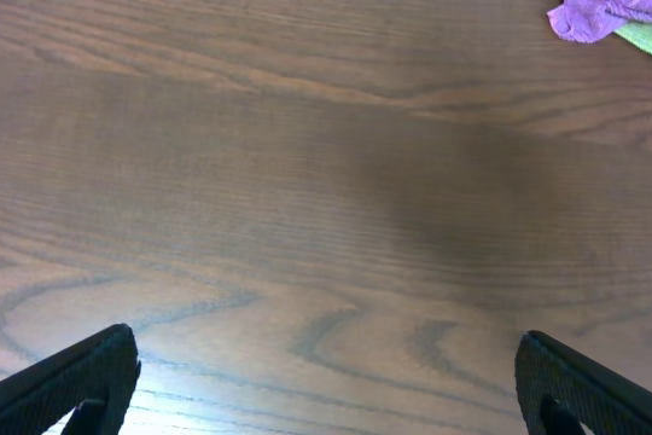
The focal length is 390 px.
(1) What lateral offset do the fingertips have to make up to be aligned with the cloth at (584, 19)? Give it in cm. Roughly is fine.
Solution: right 25 cm
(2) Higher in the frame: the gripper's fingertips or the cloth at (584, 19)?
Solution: the cloth at (584, 19)
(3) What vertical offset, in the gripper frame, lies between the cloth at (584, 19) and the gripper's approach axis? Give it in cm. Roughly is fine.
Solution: up 9 cm
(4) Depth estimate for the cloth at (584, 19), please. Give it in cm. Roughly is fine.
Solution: 38 cm
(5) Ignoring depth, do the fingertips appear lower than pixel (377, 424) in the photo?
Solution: no
